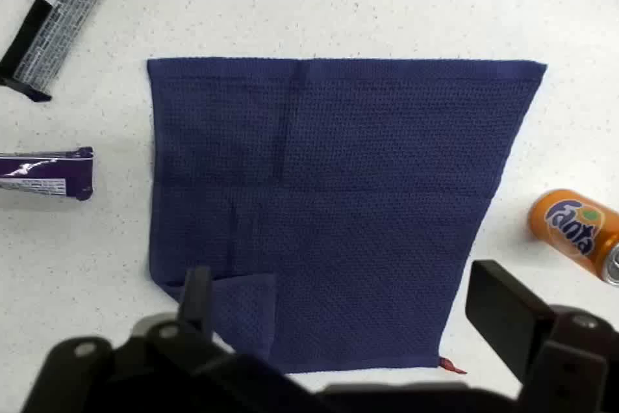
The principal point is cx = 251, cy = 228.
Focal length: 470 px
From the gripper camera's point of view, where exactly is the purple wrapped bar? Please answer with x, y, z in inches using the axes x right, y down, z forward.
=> (-8.2, -1.8, 15.7)
